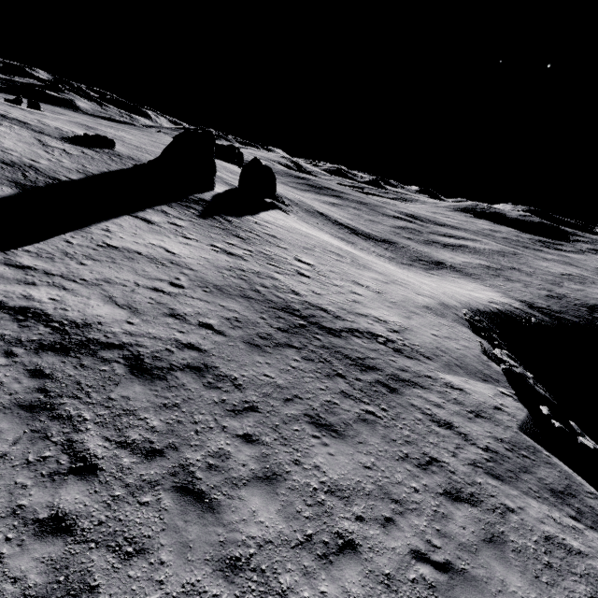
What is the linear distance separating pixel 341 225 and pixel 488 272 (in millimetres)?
38994

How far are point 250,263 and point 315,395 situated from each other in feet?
36.5

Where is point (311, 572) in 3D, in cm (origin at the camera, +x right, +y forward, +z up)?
(25, 593, -542)

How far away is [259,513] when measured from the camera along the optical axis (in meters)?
6.58

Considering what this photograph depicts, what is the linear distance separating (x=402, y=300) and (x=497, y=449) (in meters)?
13.2

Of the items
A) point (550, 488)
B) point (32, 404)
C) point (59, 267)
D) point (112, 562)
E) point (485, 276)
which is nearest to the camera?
point (112, 562)

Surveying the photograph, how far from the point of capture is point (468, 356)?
56.2 ft

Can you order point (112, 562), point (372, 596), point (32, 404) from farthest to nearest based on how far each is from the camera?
1. point (32, 404)
2. point (372, 596)
3. point (112, 562)

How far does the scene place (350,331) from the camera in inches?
599

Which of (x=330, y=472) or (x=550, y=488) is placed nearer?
(x=330, y=472)

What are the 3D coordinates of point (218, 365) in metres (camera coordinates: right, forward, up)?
(-2.76, 10.20, -2.28)

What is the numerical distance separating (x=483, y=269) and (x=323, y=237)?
55724mm

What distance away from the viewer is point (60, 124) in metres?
41.2

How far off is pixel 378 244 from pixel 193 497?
72.6 metres

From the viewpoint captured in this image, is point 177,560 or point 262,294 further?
point 262,294

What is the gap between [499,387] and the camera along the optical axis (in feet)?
50.9

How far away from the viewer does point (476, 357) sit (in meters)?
17.4

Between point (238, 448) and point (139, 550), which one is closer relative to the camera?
point (139, 550)

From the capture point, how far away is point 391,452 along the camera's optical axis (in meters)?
9.11

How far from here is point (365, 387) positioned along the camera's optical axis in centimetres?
1161

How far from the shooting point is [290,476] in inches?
296

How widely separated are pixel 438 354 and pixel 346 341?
18.4ft

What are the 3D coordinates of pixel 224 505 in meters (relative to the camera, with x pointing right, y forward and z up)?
(-1.62, 6.51, -4.49)
